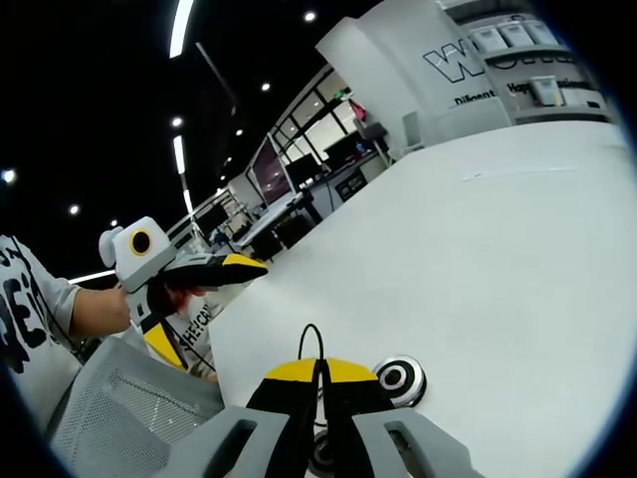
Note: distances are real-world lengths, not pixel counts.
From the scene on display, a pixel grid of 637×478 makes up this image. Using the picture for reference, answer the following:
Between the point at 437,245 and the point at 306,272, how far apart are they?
0.847 ft

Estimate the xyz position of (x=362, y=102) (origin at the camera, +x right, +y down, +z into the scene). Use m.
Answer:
(0.523, -1.886, 2.069)

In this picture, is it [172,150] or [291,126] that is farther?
[291,126]

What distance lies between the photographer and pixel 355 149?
2.594 m

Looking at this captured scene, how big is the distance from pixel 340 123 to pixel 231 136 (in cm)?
202.9

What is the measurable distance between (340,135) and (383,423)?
4.026m

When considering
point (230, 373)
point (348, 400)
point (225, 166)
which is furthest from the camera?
point (225, 166)

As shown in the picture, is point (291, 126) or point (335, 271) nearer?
point (335, 271)

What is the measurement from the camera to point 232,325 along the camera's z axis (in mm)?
408

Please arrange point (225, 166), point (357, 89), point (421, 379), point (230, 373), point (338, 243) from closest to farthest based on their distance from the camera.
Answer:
1. point (421, 379)
2. point (230, 373)
3. point (338, 243)
4. point (357, 89)
5. point (225, 166)

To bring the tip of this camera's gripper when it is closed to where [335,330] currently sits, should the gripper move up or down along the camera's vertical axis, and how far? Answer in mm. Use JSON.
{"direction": "down", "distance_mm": 26}

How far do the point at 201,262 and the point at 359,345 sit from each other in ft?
0.620

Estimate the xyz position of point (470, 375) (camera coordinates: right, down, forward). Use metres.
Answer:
(0.107, 0.086, 0.104)

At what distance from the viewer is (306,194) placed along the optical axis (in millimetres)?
735

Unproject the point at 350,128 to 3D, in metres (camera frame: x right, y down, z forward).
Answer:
(0.532, -2.197, 3.187)

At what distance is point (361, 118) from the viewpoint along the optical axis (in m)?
2.123

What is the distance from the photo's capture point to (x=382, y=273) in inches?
10.90

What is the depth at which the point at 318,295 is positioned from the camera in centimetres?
32.4

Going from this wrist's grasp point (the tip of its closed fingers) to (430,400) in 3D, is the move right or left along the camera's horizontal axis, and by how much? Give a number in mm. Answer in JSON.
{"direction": "right", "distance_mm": 74}

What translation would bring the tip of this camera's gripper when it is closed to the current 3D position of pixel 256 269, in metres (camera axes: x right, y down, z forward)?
(-0.067, -0.048, 0.076)

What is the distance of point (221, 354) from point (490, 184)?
0.591 m

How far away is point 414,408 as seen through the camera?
0.110m

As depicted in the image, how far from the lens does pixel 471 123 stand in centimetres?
73.5

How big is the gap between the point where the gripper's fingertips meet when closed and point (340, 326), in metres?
0.115

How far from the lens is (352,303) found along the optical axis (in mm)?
259

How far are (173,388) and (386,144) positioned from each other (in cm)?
279.9

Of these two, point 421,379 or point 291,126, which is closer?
point 421,379
